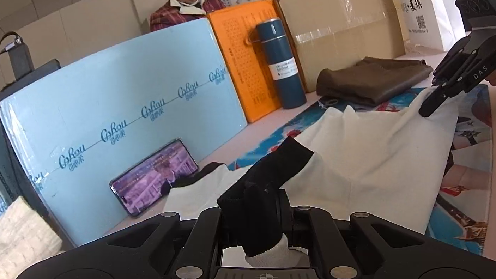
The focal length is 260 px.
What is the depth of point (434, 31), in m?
0.653
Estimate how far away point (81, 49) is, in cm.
300.8
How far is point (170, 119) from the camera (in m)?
0.474
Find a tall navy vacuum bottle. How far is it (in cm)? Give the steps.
Location: (271, 32)
Edges: (269, 67), (294, 59)
Size in the image = sqrt((294 - 269)^2 + (67 - 59)^2) = 26 px
Physical size ≈ 6.3 cm
Depth = focal length * physical size / size in the image = 260 * 6.3 / 26 = 63.0 cm
